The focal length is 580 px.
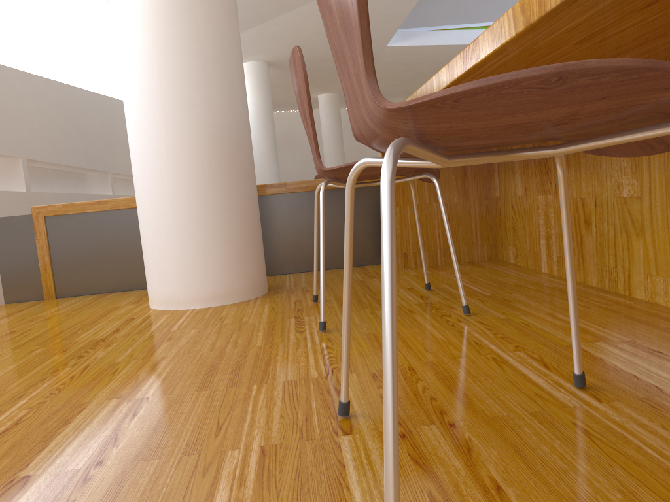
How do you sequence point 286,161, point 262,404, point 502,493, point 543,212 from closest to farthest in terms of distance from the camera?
1. point 502,493
2. point 262,404
3. point 543,212
4. point 286,161

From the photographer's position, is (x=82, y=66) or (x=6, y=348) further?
(x=82, y=66)

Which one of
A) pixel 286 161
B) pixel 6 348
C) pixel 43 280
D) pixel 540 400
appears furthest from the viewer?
pixel 286 161

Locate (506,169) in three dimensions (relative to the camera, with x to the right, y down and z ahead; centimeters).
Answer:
(66, -31, 223)

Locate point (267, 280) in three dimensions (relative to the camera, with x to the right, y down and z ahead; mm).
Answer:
(-284, 126, 2453)

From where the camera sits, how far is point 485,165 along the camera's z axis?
2.39m

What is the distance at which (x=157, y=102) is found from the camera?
73.7 inches

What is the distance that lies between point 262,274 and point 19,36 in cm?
421

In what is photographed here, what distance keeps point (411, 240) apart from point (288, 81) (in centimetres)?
851

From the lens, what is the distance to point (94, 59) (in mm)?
6923

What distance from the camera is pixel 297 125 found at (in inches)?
523

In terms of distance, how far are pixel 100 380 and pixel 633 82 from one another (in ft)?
3.58

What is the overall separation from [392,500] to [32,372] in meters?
1.11

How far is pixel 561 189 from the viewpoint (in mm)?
797

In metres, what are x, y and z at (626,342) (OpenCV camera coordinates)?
(0.55, 0.17, 1.09)

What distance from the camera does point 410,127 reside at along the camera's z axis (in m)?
0.51

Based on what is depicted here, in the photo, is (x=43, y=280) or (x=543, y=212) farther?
(x=43, y=280)

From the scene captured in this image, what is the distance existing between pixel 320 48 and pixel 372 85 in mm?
8556

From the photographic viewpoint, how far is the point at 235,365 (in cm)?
120

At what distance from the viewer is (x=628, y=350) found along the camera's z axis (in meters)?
1.04

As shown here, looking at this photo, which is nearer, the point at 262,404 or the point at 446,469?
the point at 446,469

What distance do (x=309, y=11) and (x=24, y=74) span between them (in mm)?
3624

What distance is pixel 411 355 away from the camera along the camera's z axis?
3.75 feet
